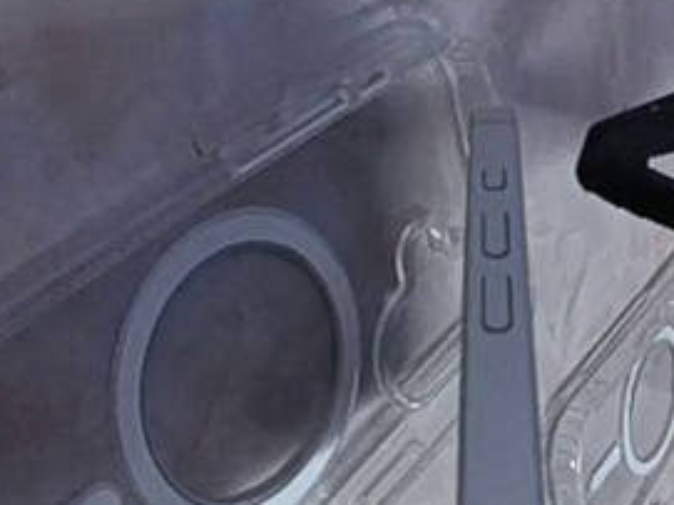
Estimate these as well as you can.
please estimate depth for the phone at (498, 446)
78 mm.
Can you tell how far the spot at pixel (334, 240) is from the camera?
164 mm.
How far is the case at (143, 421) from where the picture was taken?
133 mm.
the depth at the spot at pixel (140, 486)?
133 mm.
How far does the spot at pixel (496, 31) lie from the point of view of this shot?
199 mm.
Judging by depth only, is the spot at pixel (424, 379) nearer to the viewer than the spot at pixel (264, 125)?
Nope.
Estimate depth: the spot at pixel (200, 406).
141 mm.
